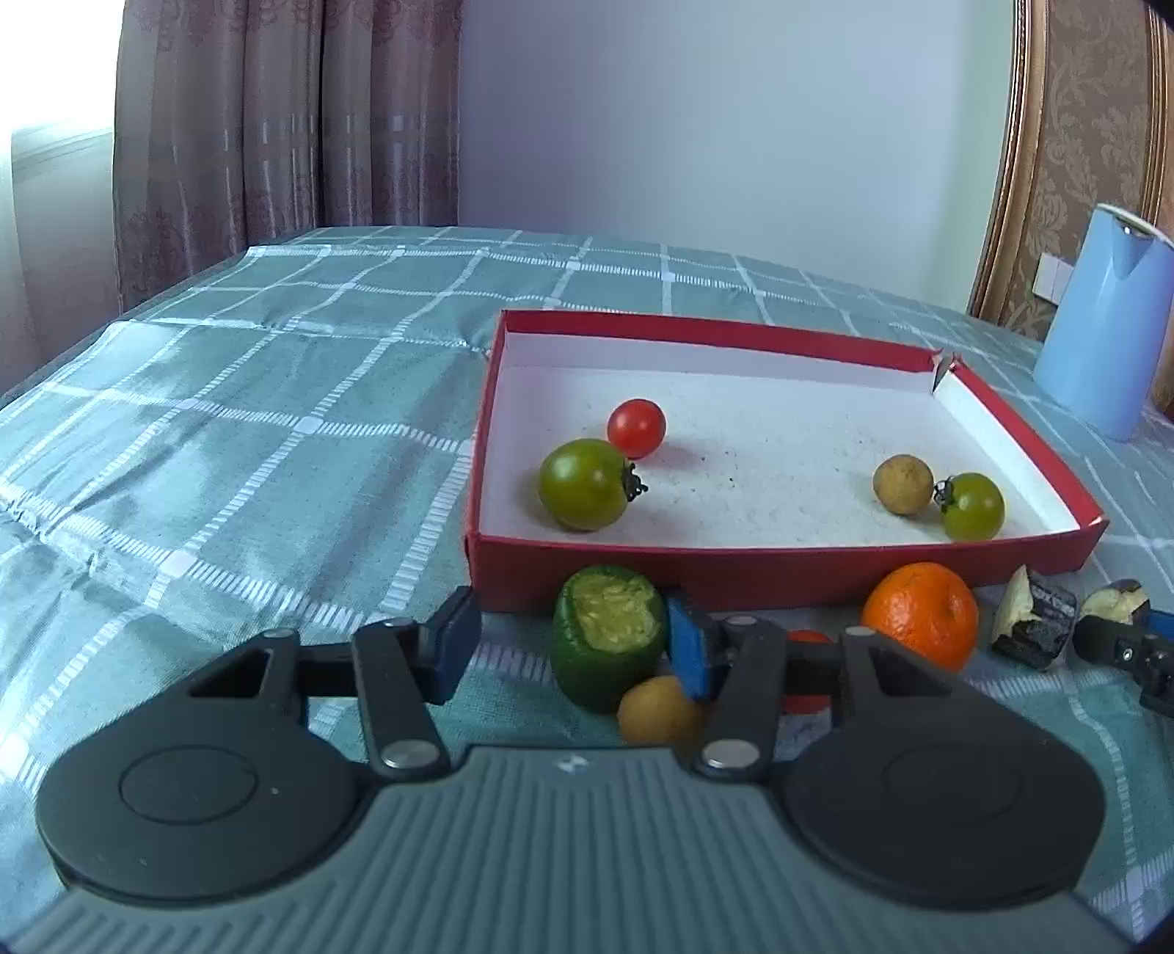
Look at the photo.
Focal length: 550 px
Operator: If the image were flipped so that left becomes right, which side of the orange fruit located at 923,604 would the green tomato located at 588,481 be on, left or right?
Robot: Right.
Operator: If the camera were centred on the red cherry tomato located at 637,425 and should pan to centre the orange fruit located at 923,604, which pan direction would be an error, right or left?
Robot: Left.
